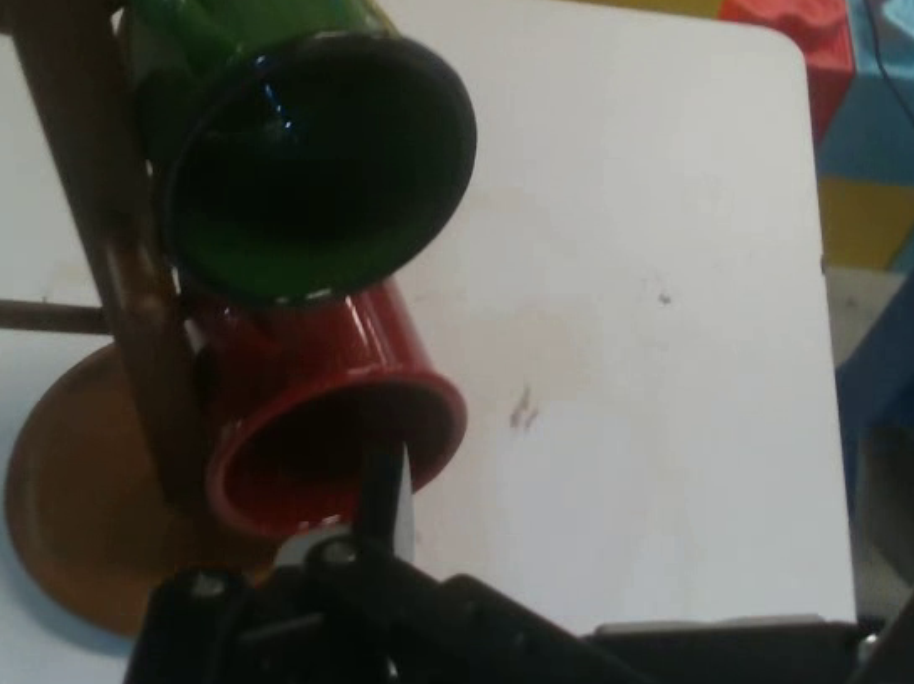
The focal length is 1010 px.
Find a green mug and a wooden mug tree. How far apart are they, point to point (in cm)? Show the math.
Green mug: pixel (311, 134), depth ≈ 32.3 cm
Wooden mug tree: pixel (52, 0), depth ≈ 21.8 cm
Difference across the image ≈ 4.3 cm
Depth difference = 32.3 − 21.8 = 10.5 cm
Total distance = √(difference across the image² + depth difference²) = √(4.3² + 10.5²) = 11.3 cm
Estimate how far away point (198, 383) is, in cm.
36.4
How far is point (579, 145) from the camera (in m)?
0.593
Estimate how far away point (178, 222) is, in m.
0.267
